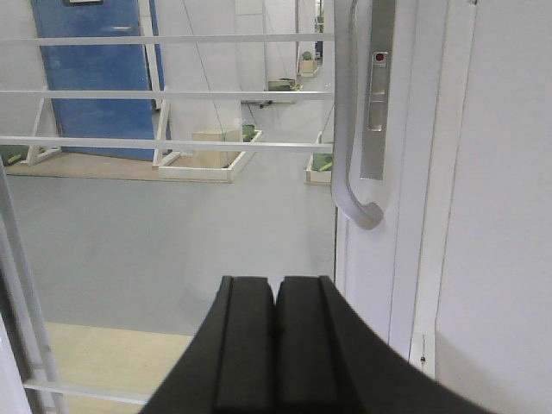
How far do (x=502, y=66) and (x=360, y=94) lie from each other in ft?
0.509

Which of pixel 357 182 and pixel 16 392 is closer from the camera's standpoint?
pixel 357 182

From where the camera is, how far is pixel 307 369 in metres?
0.079

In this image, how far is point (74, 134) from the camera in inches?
23.93

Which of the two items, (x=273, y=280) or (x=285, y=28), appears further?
(x=273, y=280)

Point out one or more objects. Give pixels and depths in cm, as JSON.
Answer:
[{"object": "handle", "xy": [349, 129], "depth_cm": 48.0}, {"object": "flat grey lock plate", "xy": [377, 86], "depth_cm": 50.3}, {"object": "blue door", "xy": [87, 78], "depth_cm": 57.4}]

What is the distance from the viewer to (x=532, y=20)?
45.2 centimetres

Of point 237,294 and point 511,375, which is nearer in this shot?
point 237,294

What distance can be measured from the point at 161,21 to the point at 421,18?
0.303 m

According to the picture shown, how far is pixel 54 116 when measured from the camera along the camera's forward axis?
0.604m

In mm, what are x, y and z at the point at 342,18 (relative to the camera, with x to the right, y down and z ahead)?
(68, -176, 438)

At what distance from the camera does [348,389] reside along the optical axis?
0.072 m

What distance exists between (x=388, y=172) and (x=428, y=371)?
0.304m

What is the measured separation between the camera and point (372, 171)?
53.4cm

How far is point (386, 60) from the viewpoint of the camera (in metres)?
0.493

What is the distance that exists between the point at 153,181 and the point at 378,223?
0.313m

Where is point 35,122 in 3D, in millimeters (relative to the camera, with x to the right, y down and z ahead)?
(-338, -97, 613)

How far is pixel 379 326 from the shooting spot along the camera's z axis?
2.015 ft
